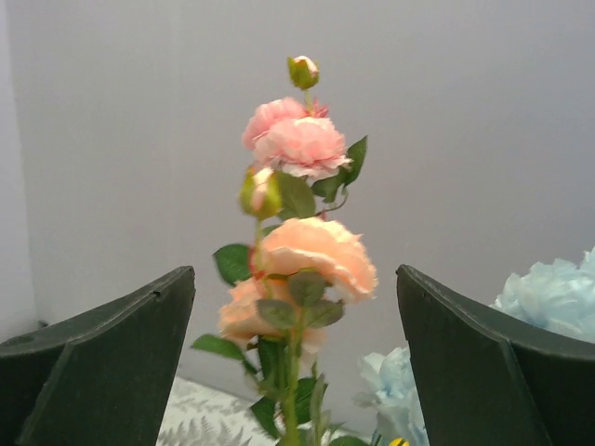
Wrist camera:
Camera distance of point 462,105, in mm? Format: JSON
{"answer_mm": 512}
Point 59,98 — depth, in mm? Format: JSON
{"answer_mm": 726}
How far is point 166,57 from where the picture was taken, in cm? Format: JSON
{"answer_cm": 63.7}
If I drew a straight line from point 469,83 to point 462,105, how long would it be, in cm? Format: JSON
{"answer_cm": 3.0}
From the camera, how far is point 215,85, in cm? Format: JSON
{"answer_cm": 62.2}
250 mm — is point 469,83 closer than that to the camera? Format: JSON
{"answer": false}
